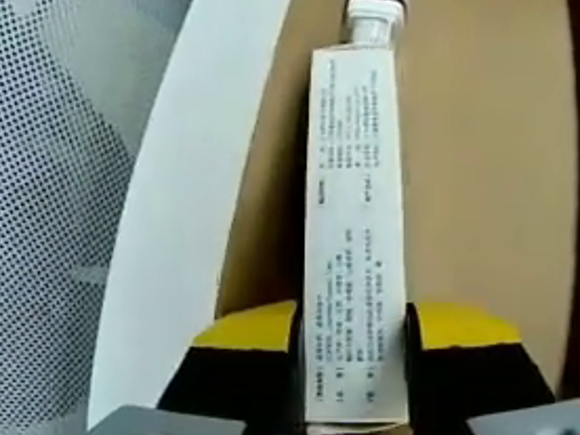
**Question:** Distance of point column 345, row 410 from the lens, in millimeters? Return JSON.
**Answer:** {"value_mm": 107}

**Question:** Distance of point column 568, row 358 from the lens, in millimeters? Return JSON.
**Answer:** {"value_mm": 165}

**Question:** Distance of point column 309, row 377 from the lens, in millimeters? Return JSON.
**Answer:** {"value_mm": 111}

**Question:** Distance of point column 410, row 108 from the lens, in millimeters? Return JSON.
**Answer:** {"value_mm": 202}

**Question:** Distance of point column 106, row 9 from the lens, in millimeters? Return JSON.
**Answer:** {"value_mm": 228}

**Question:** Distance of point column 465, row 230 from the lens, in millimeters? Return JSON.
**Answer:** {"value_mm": 188}

